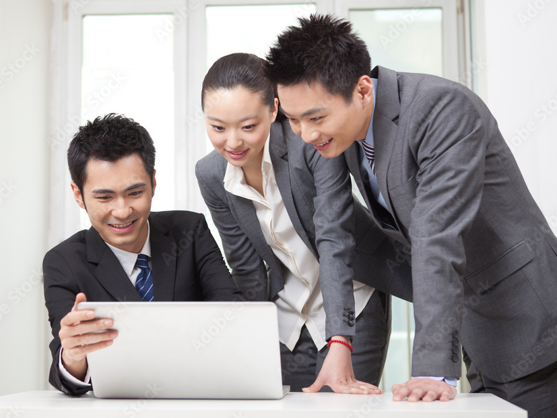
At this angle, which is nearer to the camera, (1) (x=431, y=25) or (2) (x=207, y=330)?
(2) (x=207, y=330)

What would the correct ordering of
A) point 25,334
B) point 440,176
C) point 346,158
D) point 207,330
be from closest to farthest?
point 207,330 → point 440,176 → point 346,158 → point 25,334

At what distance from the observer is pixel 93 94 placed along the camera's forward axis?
3441 millimetres

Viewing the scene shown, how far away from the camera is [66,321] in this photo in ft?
3.47

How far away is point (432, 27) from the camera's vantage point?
133 inches

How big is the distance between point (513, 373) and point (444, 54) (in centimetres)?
236

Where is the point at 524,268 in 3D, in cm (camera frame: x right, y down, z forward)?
(56, 14, 133)

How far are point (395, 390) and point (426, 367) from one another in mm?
82

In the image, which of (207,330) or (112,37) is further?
(112,37)

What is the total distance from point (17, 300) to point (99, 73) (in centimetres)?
140

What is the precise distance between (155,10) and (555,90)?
7.35 feet

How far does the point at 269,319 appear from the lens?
3.31ft

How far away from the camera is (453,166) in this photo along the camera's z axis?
1.18 m

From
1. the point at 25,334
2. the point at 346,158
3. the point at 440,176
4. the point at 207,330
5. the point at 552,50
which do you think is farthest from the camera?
the point at 25,334

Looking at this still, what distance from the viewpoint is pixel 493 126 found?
4.40 feet

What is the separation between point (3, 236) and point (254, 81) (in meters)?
1.90

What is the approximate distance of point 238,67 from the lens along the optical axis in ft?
5.31

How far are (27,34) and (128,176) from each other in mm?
2004

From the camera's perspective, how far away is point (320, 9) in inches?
134

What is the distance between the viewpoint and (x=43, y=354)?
3.29 metres

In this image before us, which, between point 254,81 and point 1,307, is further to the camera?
point 1,307

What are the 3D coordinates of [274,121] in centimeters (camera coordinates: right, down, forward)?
(-1, -27, 175)

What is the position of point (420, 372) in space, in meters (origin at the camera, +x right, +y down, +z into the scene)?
(0.27, 0.31, 1.11)
